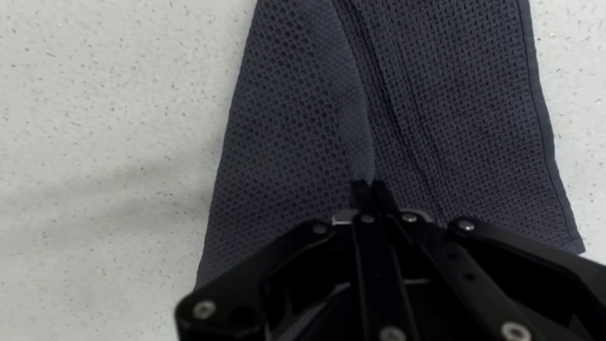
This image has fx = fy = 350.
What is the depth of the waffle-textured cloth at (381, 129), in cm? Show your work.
Real size: about 22.6 cm
Edges: (224, 143), (547, 115)
Size in pixels = sqrt((547 - 224)^2 + (143 - 115)^2) = 324 px
Depth = focal length * real size / size in pixels = 350 * 22.6 / 324 = 24.4 cm
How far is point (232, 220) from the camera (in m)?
0.24
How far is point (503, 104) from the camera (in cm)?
24.2
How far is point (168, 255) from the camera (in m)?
0.31
